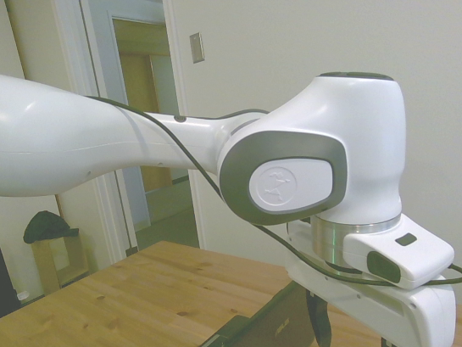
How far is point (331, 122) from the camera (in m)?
0.274
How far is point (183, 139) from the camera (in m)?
0.381
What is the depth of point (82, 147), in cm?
30.3
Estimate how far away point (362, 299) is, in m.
0.341
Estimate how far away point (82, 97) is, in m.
0.315
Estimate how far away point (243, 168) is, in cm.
27.2
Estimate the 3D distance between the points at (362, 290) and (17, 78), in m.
0.377
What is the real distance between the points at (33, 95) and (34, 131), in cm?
3.0
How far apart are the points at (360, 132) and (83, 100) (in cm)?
24.9
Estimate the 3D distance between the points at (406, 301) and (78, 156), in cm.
32.1
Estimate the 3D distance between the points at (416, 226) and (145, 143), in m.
0.291
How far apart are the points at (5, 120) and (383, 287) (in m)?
0.352
